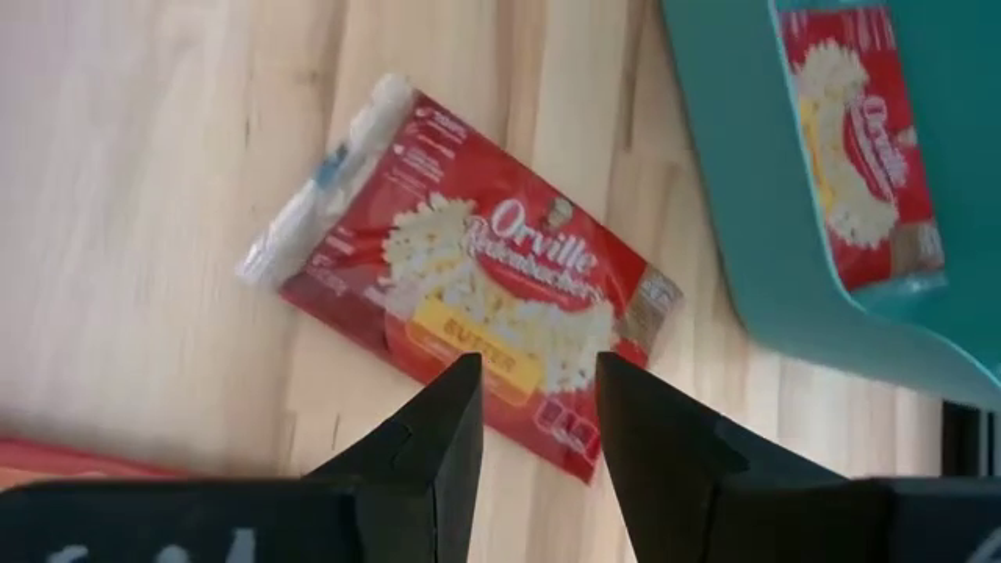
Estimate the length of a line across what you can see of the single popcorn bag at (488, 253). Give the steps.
True size ≈ 10.4 cm
Edge pixels: (413, 376), (536, 176)
Apparent size = sqrt((536 - 413)^2 + (376 - 176)^2) = 235 px
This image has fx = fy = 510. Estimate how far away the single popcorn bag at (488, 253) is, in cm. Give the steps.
Depth = focal length * true size / apparent size = 510 * 10.4 / 235 = 22.6 cm
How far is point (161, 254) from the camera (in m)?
0.190
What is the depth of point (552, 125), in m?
0.244
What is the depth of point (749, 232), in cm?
23.1
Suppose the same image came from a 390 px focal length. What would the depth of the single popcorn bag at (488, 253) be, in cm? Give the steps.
Depth = focal length * true size / apparent size = 390 * 10.4 / 235 = 17.3 cm
